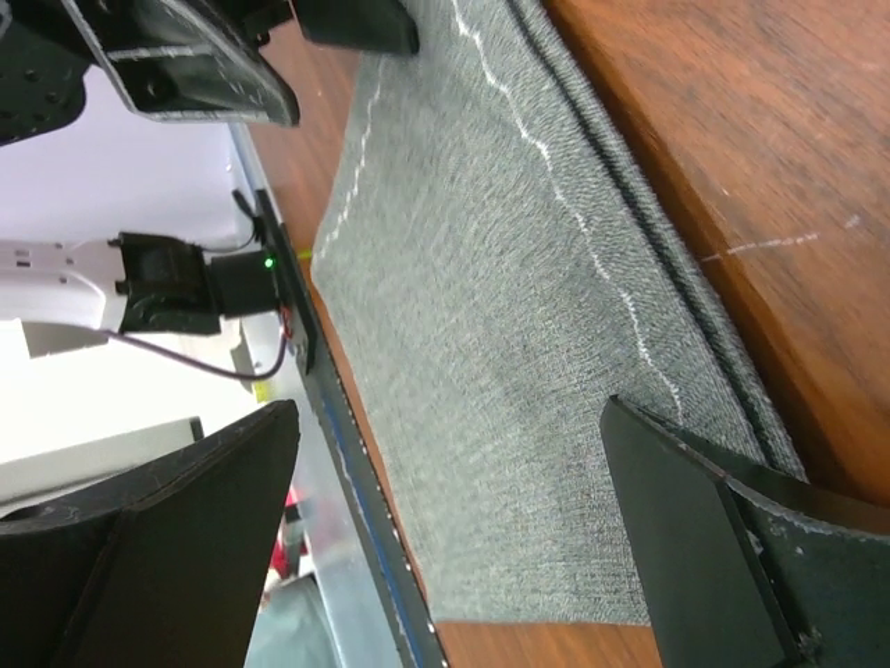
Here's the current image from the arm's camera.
| the cloth at pixel (508, 281) left or right of hand | Right |
| the cloth at pixel (508, 281) forward offset from the fingertips along the tool axis | 52 mm |
